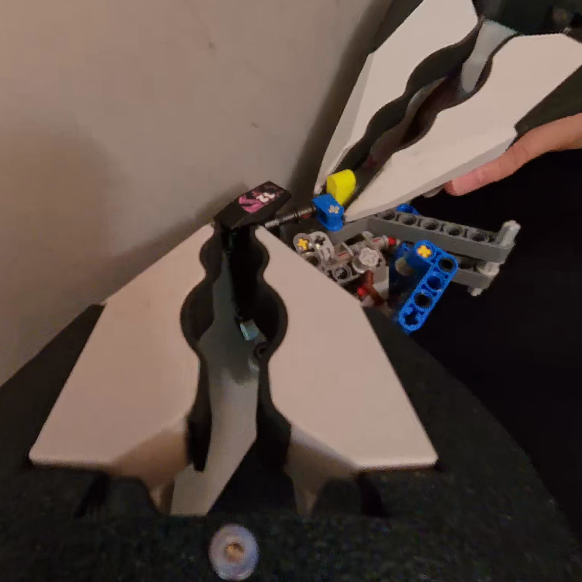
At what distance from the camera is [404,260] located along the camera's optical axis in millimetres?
152

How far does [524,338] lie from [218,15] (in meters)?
0.20

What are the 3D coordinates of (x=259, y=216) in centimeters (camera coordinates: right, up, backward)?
(-1.2, 2.6, -13.5)

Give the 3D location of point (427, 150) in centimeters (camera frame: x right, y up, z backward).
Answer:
(4.8, 5.2, -15.3)

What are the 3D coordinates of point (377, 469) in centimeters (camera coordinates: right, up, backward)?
(1.3, -2.7, -6.7)

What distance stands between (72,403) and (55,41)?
0.10 metres

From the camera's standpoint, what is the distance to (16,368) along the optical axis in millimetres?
118

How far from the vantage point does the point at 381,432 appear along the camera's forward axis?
0.07 metres

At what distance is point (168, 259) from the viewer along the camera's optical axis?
10.9cm

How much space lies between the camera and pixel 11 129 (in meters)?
0.10

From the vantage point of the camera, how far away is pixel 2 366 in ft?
0.38

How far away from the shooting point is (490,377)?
21.5cm

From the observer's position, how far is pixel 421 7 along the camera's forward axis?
16.9cm

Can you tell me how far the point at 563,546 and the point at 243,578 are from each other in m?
0.04

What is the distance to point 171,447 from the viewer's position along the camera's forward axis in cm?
6.7

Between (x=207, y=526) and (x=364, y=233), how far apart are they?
0.13m
